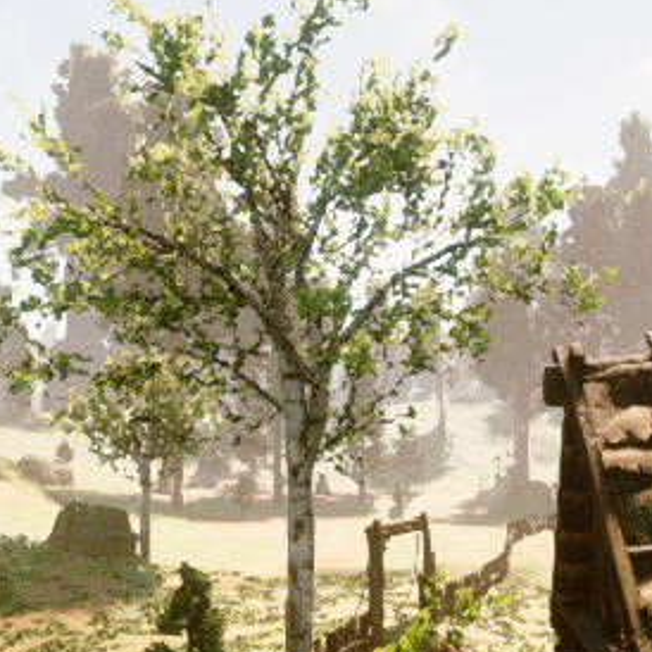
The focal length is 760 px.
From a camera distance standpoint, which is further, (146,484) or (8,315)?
(146,484)

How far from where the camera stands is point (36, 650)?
24.6 metres

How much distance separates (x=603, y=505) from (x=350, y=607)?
22.5 m

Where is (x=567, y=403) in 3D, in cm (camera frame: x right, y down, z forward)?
(351, 114, 1060)

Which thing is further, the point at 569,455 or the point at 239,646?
the point at 239,646

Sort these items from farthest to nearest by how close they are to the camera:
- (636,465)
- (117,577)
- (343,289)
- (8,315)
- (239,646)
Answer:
(117,577), (239,646), (8,315), (343,289), (636,465)

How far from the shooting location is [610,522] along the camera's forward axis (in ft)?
28.2

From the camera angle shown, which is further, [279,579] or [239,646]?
[279,579]

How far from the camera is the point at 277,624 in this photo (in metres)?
27.1

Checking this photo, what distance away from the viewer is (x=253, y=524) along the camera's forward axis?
62669 millimetres

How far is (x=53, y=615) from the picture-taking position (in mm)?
29291

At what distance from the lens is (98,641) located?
84.5 feet

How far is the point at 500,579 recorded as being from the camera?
35459 millimetres

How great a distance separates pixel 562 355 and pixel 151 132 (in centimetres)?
7220

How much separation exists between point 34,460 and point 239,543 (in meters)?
29.7

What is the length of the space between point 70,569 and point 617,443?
100 feet

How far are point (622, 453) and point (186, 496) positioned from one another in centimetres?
6967

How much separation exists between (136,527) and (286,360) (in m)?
35.1

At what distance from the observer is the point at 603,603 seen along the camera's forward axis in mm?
11228

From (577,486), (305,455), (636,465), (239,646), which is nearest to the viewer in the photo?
(636,465)

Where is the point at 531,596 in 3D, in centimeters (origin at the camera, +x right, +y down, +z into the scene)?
(949, 1239, 3354)

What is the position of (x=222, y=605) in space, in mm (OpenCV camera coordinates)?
(-3912, 11125, 30467)

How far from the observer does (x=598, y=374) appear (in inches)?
420
